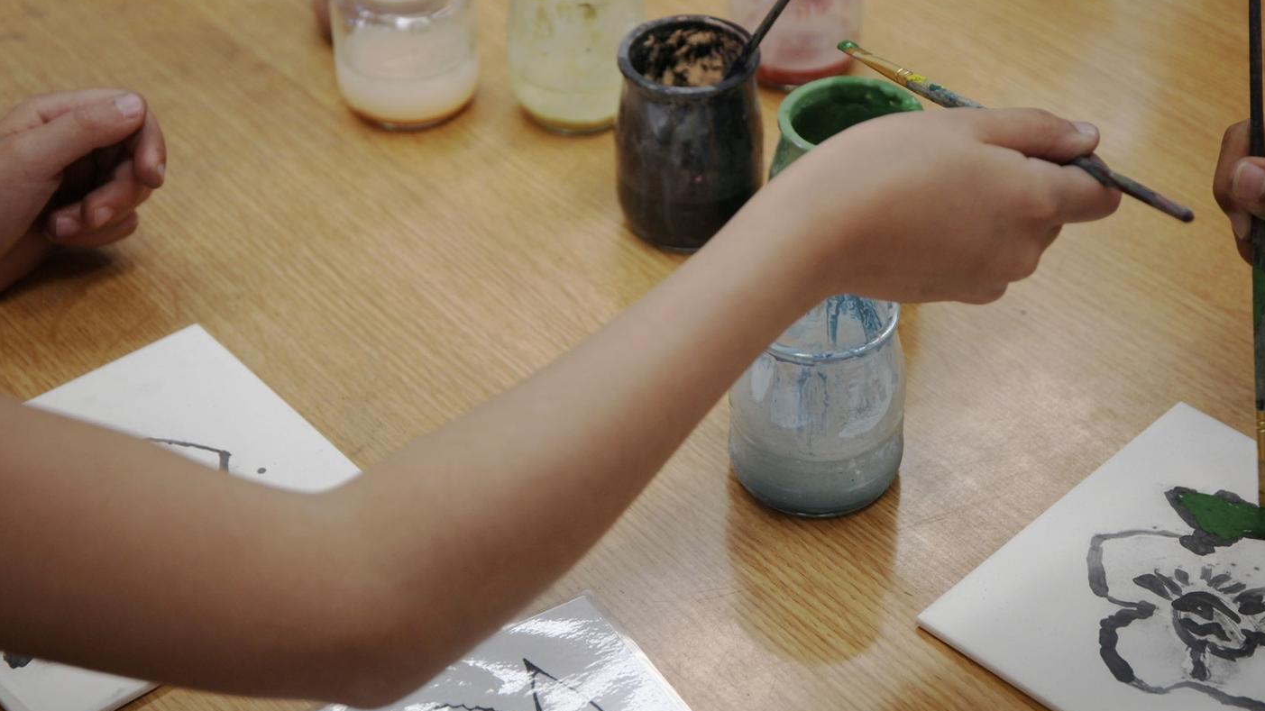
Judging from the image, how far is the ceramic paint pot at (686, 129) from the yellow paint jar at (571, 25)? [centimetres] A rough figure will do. ~12 centimetres.
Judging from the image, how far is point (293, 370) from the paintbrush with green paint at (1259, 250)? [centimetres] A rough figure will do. ~39 centimetres.
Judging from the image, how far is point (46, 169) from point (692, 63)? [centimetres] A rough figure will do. ~28 centimetres.
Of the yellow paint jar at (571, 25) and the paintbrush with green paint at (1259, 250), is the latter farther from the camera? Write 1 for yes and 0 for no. 0
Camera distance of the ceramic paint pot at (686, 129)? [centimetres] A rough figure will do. ~96 centimetres.
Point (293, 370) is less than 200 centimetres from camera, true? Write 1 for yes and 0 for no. 1
